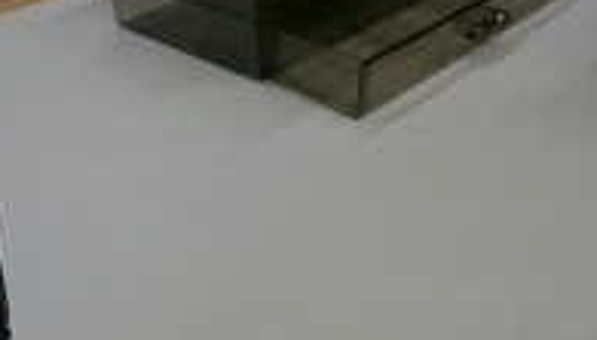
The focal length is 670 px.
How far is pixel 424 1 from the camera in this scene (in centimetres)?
46.9

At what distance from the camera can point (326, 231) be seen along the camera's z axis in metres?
0.269

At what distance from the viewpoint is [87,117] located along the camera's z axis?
0.348 metres

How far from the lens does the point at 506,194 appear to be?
0.948 feet

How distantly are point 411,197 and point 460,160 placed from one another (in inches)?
1.52

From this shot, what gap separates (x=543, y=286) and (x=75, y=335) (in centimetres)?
16.7

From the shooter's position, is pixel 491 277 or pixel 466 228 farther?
pixel 466 228

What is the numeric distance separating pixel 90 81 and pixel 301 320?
223 mm

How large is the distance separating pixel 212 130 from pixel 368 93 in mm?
81

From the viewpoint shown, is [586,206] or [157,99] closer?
[586,206]

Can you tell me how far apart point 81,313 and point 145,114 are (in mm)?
145

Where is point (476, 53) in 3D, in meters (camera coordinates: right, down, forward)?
(0.105, -0.068, 0.405)

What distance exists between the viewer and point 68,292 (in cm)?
24.0

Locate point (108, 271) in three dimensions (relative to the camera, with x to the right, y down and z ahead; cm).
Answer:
(-7.3, 3.9, 25.0)

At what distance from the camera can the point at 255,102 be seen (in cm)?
36.0

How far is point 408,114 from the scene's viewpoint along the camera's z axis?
0.347m

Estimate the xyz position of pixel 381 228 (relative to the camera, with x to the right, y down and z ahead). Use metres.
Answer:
(0.033, 0.024, 0.270)

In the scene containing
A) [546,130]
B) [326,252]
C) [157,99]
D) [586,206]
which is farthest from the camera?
[157,99]

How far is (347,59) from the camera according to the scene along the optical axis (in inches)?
13.31

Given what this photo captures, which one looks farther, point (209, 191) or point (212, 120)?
point (212, 120)

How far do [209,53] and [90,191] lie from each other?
138 mm

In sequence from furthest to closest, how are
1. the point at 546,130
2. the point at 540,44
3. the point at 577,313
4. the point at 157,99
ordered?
the point at 540,44 → the point at 157,99 → the point at 546,130 → the point at 577,313

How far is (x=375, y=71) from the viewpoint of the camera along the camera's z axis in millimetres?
337
